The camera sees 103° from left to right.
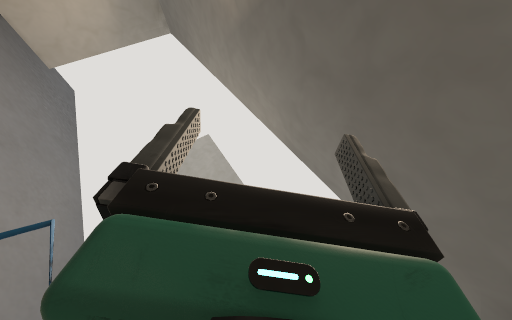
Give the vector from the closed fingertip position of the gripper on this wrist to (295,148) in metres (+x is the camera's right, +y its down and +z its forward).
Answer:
(0.511, -0.130, 2.557)

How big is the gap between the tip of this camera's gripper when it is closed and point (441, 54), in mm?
1310

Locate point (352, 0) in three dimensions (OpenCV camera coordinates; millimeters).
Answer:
(579, -957, 1233)

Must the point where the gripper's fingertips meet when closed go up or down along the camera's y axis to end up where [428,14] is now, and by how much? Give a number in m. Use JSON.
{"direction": "up", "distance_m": 0.663}

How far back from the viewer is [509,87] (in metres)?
0.856

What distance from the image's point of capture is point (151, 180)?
0.074 metres

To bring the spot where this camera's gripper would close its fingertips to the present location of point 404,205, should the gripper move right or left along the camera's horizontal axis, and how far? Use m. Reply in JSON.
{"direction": "right", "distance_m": 0.063}

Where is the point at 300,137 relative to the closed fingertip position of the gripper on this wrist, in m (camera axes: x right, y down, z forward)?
(0.526, -0.250, 2.317)

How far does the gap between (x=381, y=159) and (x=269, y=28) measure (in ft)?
5.260

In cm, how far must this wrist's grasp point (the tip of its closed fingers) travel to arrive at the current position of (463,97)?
133.0

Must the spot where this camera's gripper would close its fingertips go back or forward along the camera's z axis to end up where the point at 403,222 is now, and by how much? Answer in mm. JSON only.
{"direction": "back", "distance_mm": 86}

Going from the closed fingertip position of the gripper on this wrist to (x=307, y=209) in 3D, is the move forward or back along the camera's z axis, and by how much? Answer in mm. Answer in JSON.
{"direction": "back", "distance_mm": 88}

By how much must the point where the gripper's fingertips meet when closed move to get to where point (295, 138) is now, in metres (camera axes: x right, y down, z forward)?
(0.487, -0.250, 2.433)

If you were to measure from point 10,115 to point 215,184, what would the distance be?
4.736 meters

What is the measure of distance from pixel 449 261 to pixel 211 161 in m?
7.610

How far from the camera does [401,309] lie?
5.2 cm

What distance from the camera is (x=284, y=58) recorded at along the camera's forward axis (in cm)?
204.4

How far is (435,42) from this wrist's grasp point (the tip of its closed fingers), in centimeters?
131.1

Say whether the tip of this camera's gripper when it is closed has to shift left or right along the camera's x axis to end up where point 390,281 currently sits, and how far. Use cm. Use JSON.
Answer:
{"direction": "right", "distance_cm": 2.6}

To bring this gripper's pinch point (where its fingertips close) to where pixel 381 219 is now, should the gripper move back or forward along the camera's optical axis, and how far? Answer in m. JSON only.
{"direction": "back", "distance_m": 0.087}
